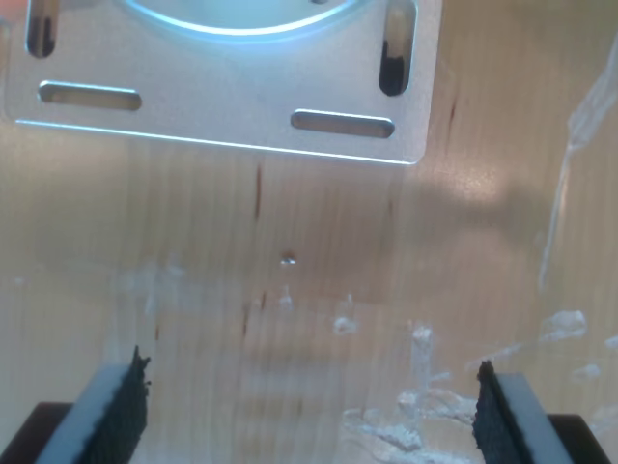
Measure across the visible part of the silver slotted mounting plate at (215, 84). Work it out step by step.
Real size ≈ 12.9 cm
Edges: (12, 42), (433, 83)
Size in pixels = sqrt((433 - 12)^2 + (83 - 42)^2) = 423 px
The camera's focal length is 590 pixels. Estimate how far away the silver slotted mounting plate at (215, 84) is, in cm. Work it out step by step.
Distance = focal length * real size / size in pixels = 590 * 12.9 / 423 = 18.0 cm
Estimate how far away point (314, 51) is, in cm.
17.7
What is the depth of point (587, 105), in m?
0.183
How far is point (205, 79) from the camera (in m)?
0.178
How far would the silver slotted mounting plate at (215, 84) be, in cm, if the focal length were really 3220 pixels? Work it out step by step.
Distance = focal length * real size / size in pixels = 3220 * 12.9 / 423 = 98.2 cm
